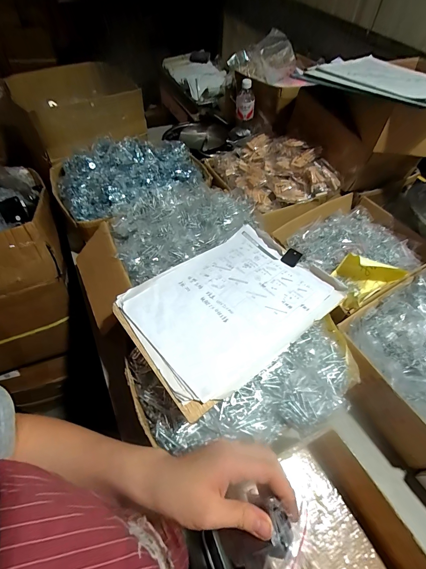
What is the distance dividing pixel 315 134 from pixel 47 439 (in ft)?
2.942

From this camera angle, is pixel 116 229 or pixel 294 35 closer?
pixel 116 229

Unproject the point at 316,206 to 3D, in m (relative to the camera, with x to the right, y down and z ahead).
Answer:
(0.264, -0.199, 0.736)

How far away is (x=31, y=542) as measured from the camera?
200 millimetres

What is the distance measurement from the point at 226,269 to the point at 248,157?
1.358 ft

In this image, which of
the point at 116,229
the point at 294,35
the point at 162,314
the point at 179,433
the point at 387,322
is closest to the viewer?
the point at 179,433

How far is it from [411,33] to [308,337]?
0.845 metres

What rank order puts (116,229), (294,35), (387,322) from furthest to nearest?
(294,35), (116,229), (387,322)

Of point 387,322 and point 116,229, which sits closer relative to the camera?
point 387,322

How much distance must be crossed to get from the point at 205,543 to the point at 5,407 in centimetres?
34.4

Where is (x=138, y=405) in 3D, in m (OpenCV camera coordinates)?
(-0.110, 0.179, 0.429)

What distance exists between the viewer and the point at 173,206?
652mm

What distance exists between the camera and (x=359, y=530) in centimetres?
41.8

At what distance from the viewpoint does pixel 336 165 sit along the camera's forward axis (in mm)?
762

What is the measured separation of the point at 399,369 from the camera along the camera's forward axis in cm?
50.3

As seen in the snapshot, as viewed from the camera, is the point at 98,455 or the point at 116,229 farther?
the point at 116,229

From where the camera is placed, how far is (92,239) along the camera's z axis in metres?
0.653

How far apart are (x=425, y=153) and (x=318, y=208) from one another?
9.54 inches

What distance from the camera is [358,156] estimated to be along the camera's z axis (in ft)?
2.281

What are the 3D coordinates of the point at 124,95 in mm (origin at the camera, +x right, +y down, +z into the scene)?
(-226, -481, 738)

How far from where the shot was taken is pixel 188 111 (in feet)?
4.488

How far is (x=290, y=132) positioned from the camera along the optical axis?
2.857 ft

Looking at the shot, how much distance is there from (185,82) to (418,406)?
1.454 m
